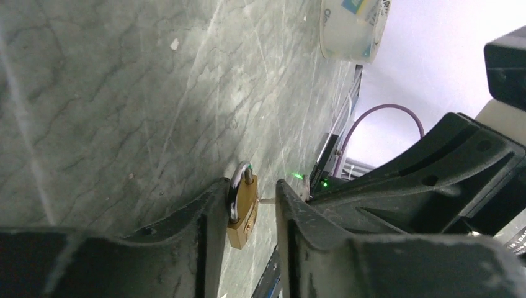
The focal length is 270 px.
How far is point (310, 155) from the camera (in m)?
0.334
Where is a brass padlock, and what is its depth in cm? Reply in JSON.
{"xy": [244, 198], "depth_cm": 15.4}
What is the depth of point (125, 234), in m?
0.073
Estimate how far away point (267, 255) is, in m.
0.279
